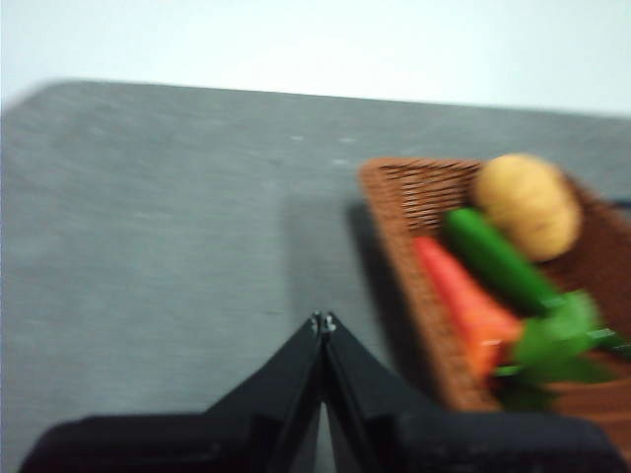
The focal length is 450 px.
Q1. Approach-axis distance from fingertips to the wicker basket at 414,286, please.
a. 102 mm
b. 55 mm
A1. a

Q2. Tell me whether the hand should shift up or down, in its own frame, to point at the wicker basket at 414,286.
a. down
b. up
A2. a

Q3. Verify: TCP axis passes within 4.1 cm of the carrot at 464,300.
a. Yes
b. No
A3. b

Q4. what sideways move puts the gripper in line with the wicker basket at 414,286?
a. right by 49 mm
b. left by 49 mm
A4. a

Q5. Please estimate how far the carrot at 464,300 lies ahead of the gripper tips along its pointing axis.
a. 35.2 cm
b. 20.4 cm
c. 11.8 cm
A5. c

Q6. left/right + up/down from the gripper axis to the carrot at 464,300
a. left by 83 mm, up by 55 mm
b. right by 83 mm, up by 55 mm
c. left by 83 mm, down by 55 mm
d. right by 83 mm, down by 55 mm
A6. d

